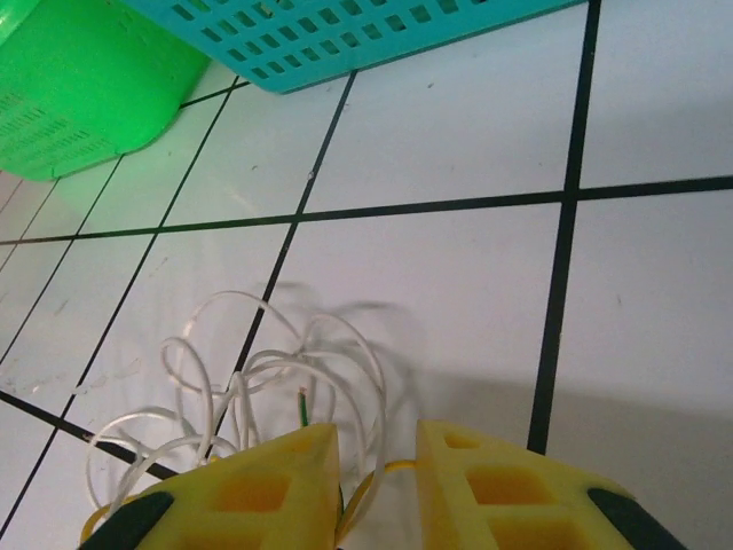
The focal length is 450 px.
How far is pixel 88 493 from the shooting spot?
0.164 meters

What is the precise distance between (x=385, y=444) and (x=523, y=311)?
0.156ft

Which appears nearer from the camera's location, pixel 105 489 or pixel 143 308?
pixel 105 489

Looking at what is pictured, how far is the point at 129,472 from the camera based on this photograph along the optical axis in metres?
0.154

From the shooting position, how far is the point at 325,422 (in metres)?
0.125

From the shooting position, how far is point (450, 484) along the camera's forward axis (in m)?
0.066

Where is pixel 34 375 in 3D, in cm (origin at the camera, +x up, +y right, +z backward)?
(-5.0, -17.2, -23.3)

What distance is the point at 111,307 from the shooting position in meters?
0.222

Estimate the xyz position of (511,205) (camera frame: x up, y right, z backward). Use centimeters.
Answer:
(2.1, 4.1, -12.8)

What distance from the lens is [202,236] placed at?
20.8 centimetres

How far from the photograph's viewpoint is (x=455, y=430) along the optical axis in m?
0.083

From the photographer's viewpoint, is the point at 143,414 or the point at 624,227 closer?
the point at 624,227

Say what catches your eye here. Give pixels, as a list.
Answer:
- green strand [302, 407]
- yellow strand [364, 486]

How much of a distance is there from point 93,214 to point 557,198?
289 mm

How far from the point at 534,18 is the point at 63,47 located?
8.68 inches

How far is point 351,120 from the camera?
0.189 m

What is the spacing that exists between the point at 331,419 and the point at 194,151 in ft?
0.636
